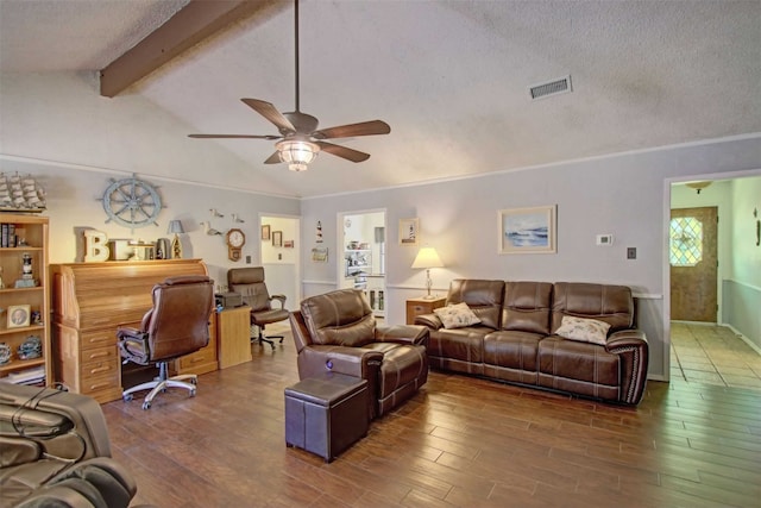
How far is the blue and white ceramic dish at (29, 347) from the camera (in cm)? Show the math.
Edges: (17, 348), (42, 347)
Physical span ~ 24.1 cm
Span in pixels = sqrt((42 - 17)**2 + (348 - 347)**2) = 25 px
Focal length ~ 380 px
Distance = focal length * physical span / span in pixels = 380 * 24.1 / 25 = 366.3 cm
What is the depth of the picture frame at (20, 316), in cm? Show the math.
Edges: (6, 316), (31, 316)
Physical span ~ 23.4 cm
Span in pixels = 31 - 6 = 25 px
Distance = focal length * physical span / span in pixels = 380 * 23.4 / 25 = 355.7 cm
